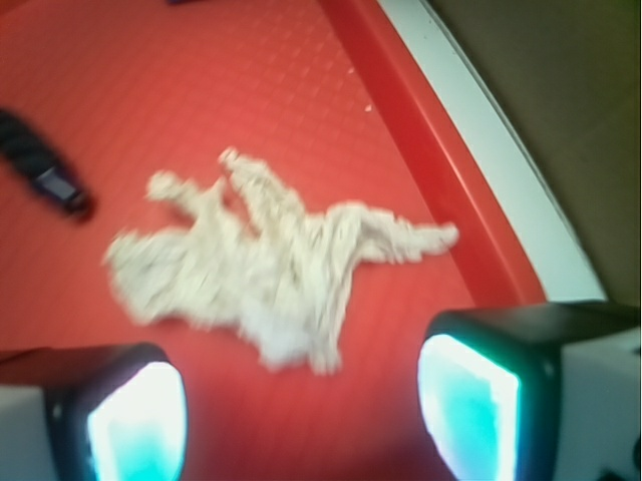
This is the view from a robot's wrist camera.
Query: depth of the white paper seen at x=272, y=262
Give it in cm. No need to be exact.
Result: It's roughly 10 cm from the lens.
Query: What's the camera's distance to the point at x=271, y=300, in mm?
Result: 97 mm.
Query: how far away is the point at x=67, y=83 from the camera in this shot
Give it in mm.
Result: Roughly 133 mm from the viewpoint.
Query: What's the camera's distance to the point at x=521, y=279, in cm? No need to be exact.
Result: Maybe 11 cm.
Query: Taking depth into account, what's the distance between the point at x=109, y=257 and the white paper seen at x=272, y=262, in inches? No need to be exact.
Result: Just about 2 in.
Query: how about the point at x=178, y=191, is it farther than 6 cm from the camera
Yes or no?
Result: Yes
